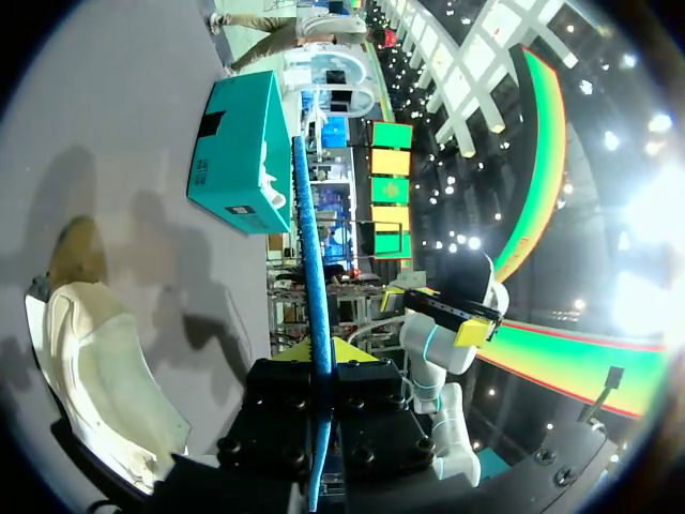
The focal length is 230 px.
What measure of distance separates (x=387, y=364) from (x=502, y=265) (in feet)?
15.084

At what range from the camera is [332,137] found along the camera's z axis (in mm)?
6292

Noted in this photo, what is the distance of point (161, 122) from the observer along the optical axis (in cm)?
21.8

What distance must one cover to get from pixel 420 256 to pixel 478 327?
7.070 m

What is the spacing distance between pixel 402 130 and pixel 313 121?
2939mm

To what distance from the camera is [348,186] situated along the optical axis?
6616mm

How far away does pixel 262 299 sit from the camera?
84.5cm

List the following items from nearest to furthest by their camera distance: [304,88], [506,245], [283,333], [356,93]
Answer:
[283,333], [506,245], [304,88], [356,93]

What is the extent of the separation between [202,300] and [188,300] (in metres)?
0.053

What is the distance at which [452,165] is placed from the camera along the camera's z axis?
5216 millimetres

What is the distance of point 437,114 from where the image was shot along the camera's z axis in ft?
17.732

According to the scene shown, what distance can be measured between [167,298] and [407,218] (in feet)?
23.828

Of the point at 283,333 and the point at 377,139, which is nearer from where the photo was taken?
the point at 283,333

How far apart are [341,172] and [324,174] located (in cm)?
53.3

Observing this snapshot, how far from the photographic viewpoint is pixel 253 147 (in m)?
0.336

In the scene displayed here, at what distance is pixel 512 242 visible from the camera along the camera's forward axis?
3.133 m

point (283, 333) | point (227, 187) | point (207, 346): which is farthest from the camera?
point (283, 333)

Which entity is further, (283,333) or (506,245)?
(506,245)

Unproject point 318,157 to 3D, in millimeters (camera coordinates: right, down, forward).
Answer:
(-474, -2943, 6417)

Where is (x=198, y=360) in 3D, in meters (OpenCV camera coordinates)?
(-0.249, 0.193, 0.329)

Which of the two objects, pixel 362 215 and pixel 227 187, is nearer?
pixel 227 187

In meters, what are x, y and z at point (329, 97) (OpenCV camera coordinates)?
(-0.131, -4.190, 4.992)

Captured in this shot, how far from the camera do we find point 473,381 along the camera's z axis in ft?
13.285
